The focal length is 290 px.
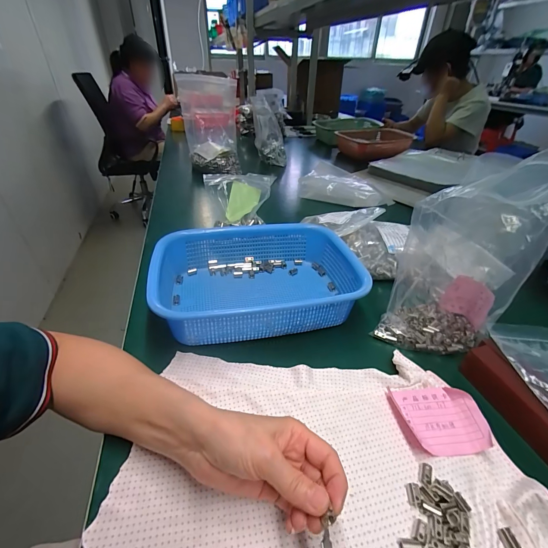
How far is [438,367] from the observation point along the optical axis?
0.380m

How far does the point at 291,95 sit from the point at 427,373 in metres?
2.216

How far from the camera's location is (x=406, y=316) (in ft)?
1.370

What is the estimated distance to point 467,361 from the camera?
35.0cm

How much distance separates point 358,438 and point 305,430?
8.8cm

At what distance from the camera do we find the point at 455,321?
16.13 inches

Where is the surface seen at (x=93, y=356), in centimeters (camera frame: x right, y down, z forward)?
(-18.1, 8.3, 29.2)

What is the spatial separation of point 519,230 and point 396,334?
0.187m

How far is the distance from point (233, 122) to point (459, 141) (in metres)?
1.127

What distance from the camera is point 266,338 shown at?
1.258ft

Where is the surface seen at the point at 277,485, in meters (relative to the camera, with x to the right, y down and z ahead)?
(0.002, 0.144, 0.198)

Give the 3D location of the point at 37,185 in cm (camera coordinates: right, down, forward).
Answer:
(-161.5, -60.2, 199.5)

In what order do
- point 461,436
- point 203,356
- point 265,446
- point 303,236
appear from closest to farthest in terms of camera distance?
point 265,446
point 461,436
point 203,356
point 303,236

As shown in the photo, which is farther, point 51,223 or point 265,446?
point 51,223

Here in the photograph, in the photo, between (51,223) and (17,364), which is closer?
(17,364)

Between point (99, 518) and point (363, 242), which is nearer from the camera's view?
point (99, 518)

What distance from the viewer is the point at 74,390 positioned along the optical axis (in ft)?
0.896

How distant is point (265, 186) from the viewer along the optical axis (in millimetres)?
660

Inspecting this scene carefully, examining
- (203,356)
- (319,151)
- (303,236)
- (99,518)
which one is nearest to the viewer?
(99,518)

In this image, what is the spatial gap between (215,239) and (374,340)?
292mm

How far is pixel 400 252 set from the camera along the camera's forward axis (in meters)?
0.500

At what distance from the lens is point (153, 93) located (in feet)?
7.194

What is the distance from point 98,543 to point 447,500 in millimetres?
277
